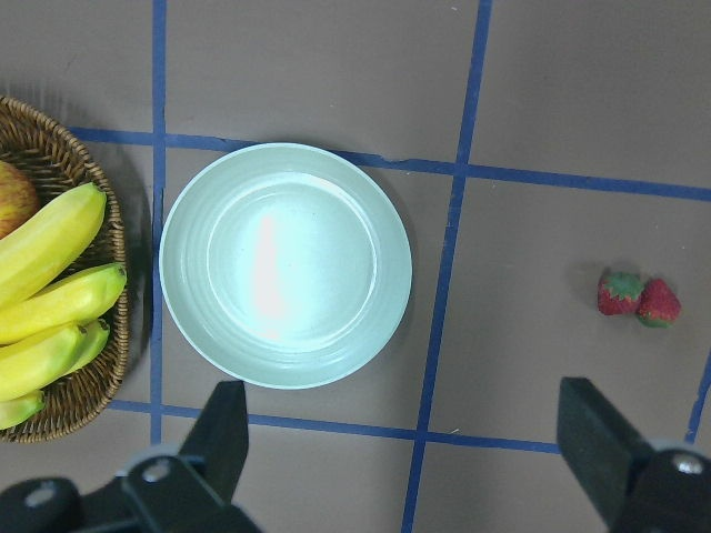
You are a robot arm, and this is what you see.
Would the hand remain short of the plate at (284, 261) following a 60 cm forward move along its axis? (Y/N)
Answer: N
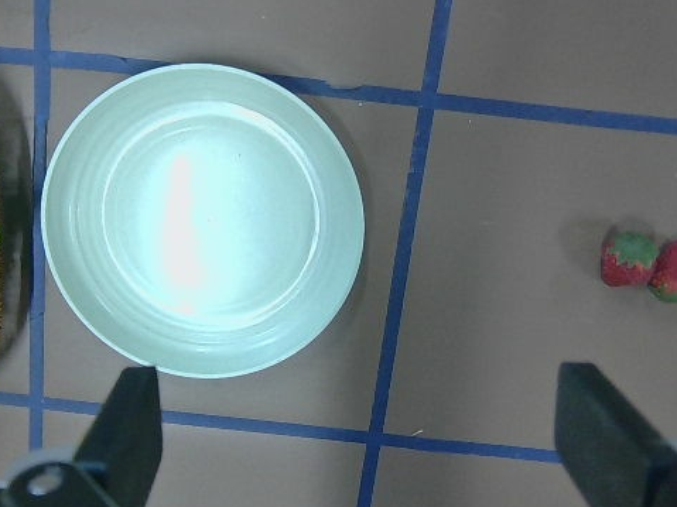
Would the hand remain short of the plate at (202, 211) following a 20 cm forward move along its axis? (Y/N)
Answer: Y
